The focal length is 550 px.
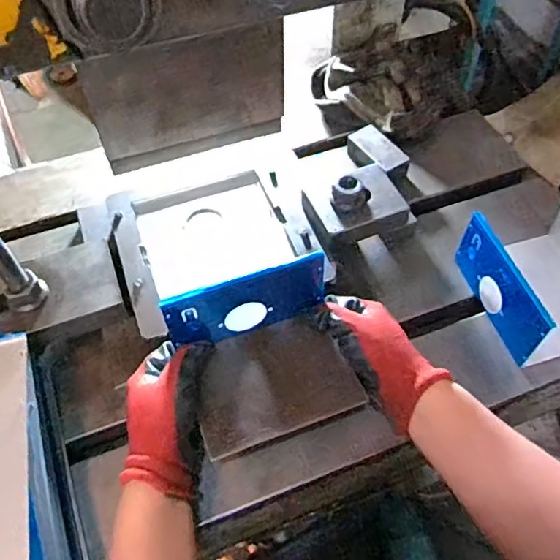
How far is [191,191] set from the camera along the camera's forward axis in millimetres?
633

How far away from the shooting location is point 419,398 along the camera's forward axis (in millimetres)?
466

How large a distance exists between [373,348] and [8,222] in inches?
19.07

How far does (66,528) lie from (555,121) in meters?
1.84

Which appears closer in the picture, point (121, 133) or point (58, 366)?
point (121, 133)

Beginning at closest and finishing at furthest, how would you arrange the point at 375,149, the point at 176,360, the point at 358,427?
1. the point at 176,360
2. the point at 358,427
3. the point at 375,149

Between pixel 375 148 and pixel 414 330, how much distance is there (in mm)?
241

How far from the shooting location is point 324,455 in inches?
20.50

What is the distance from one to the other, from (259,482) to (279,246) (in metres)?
0.23

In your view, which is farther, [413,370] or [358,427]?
[358,427]

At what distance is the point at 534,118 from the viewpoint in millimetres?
1831

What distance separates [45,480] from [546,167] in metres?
1.77

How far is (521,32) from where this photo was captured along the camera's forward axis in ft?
7.18

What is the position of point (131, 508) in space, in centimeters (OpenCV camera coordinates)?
(-11.0, 17.0, 41.3)

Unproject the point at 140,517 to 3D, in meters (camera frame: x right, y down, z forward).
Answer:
(-0.104, 0.177, 0.413)

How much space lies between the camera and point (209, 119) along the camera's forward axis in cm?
45.9

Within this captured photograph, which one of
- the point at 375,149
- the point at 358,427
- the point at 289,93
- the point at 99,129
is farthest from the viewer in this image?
the point at 289,93

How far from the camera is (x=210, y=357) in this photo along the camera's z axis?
0.49m

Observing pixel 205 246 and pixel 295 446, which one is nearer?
pixel 295 446

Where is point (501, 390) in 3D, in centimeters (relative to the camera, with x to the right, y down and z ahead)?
(22.1, 11.0, 55.3)

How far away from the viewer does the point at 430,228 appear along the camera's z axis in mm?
667

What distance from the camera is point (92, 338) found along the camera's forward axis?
1.855ft

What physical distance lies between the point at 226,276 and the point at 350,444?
0.20m
